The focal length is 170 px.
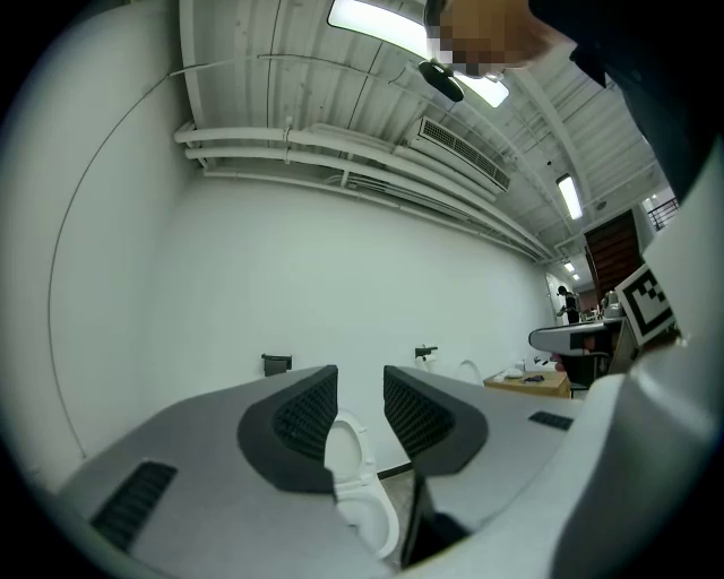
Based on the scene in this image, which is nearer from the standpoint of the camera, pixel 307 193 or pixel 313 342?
pixel 313 342

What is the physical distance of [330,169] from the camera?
5.211 ft

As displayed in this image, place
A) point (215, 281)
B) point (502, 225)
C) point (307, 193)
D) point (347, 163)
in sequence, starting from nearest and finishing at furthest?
1. point (215, 281)
2. point (347, 163)
3. point (307, 193)
4. point (502, 225)

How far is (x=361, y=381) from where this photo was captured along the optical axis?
3.655ft

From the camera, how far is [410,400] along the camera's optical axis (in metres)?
0.077

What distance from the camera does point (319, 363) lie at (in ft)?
3.500

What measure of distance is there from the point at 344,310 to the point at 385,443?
1091 mm

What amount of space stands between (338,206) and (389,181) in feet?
1.676

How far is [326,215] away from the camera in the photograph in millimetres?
1411

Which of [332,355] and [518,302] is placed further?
[518,302]

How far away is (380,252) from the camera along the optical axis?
147.8cm

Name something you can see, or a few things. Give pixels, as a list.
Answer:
- raised seat [351, 447]

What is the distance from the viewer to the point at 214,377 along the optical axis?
2.674 feet

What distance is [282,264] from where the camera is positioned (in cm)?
117.4

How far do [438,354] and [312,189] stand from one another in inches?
75.09

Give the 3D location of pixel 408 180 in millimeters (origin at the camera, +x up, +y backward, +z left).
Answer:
(960, -1361, -438)

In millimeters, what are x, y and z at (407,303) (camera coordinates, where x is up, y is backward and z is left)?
(-148, -1420, -406)

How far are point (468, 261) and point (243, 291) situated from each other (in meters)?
2.327
